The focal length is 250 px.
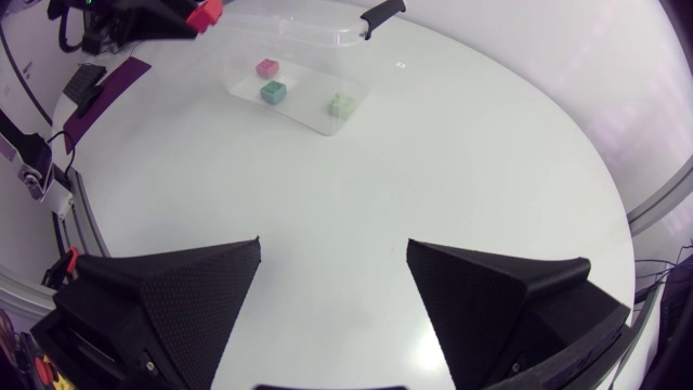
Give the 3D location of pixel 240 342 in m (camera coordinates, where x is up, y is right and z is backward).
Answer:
(-0.175, -0.104, -0.213)

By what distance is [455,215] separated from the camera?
0.964 ft

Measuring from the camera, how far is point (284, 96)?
1.105 feet

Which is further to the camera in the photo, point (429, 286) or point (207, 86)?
point (207, 86)

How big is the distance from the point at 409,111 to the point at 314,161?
0.604 ft

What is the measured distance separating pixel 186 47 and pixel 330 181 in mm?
600

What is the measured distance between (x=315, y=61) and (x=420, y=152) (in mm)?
197

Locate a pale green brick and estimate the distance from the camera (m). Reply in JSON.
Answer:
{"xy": [343, 105], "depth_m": 0.317}

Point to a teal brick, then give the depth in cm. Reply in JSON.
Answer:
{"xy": [274, 92], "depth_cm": 33.9}

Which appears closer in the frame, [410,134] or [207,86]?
[410,134]

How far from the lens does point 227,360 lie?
200 mm

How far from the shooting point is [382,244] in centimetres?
27.6

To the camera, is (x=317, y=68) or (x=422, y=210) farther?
(x=422, y=210)

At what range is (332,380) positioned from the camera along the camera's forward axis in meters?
0.20

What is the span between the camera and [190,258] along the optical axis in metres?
0.06

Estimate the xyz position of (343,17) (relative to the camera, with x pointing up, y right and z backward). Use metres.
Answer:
(0.261, 0.011, -0.328)

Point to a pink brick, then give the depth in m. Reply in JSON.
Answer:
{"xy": [265, 66], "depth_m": 0.292}

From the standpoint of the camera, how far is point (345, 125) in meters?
0.36

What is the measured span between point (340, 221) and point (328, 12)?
1.068 ft

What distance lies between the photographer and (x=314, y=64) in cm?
24.4
